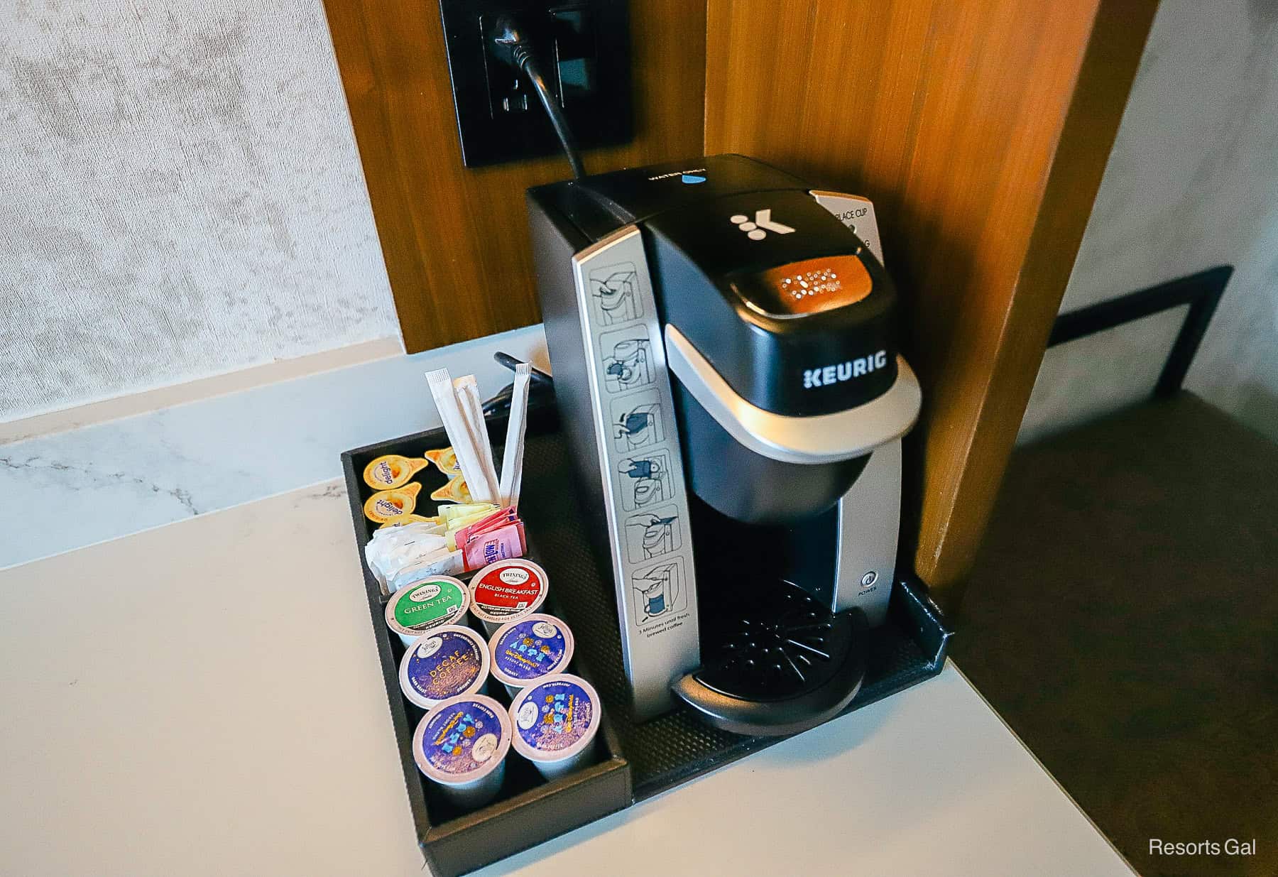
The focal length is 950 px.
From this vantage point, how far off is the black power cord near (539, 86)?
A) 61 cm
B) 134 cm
A
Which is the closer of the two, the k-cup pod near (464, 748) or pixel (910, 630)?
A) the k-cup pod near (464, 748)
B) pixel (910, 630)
A
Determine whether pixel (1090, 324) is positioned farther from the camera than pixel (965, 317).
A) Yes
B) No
A
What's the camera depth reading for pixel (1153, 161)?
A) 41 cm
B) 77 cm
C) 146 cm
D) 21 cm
B
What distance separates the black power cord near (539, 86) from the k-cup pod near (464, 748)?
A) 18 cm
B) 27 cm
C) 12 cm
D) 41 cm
D
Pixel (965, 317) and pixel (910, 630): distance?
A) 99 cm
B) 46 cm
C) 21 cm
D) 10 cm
C
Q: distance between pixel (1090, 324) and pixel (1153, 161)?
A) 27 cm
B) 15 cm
B
